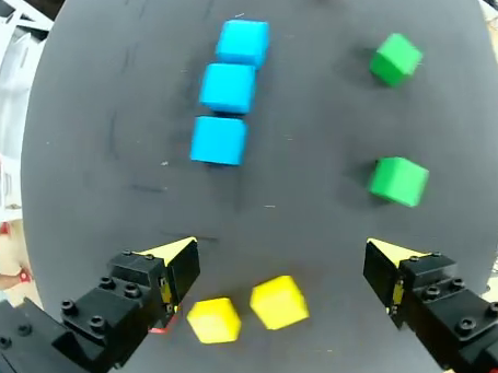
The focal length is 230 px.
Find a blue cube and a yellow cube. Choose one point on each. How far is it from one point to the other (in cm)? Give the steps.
Blue cube: pixel (218, 137), depth ≈ 15.0 cm
Yellow cube: pixel (278, 303), depth ≈ 14.6 cm
Difference across the image ≈ 12.8 cm
Depth difference = 15.0 - 14.6 = 0.4 cm
Straight-line distance = √(difference across the image² + depth difference²) = √(12.8² + 0.4²) = 12.8 cm
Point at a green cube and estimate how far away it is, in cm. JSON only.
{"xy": [400, 179], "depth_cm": 15.1}
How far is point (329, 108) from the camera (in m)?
0.182
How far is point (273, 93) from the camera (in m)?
0.181
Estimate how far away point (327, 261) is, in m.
0.176
